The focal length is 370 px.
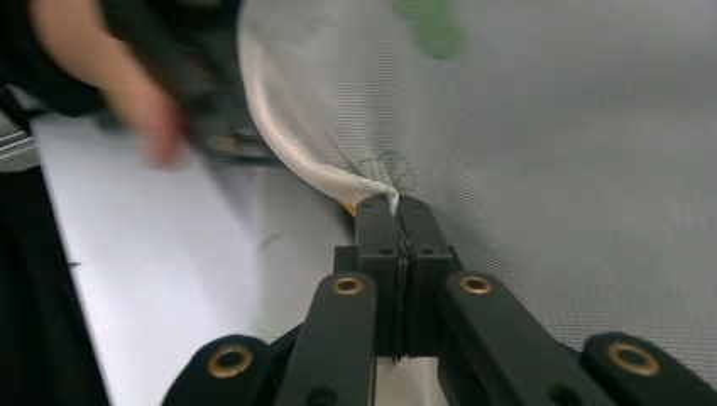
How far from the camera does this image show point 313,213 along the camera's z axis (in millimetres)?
190

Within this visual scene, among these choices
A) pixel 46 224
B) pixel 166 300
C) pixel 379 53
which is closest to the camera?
pixel 379 53

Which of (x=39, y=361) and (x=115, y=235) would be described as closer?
(x=115, y=235)

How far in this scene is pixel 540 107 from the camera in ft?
0.317

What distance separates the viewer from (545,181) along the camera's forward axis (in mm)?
97

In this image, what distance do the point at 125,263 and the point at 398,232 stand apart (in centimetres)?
14.6

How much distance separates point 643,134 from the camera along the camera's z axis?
0.287 ft

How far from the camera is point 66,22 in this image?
0.455 ft

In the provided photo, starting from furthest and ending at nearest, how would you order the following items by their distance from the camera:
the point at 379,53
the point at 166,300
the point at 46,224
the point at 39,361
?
1. the point at 46,224
2. the point at 39,361
3. the point at 166,300
4. the point at 379,53

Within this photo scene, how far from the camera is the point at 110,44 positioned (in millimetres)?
132

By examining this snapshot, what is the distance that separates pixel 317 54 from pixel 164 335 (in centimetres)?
13.1

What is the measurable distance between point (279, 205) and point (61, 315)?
0.174m

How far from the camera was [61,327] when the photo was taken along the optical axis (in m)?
0.234

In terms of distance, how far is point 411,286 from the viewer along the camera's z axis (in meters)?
0.080

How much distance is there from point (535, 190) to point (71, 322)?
283mm

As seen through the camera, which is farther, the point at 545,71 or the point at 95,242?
the point at 95,242

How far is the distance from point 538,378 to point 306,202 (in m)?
0.155

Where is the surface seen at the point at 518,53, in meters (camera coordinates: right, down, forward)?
(0.043, -0.040, 0.098)

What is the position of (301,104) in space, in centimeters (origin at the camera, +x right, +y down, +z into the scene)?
(-2.1, -3.6, 13.6)

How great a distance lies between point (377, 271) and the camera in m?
0.080

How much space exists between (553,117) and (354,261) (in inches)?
2.51

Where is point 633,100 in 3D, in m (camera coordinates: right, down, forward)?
(0.066, -0.025, 0.088)

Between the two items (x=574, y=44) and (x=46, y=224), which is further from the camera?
(x=46, y=224)
